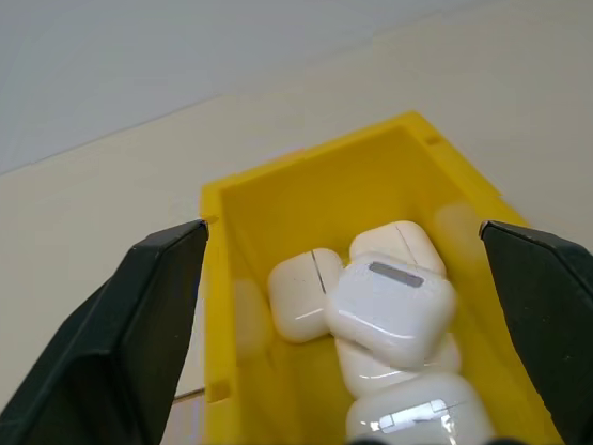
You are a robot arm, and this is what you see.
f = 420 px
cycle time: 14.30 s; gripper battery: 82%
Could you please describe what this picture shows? A yellow bin holding several glossy white rounded cases sits on a pale surface, with two dark gripper fingers reaching in from either side.
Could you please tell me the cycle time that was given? The cycle time given is 14.30 s.
what's the real distance the spot at (259, 292) to the white case located at (390, 307) Straight-line distance, the spot at (259, 292) to the white case located at (390, 307): 6.1 centimeters.
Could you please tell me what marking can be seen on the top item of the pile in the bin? A small grey rectangle
depth of the white case located at (390, 307) From where the picture was taken, the white case located at (390, 307) is about 17.7 centimeters away.
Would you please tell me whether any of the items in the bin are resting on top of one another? Yes, they are
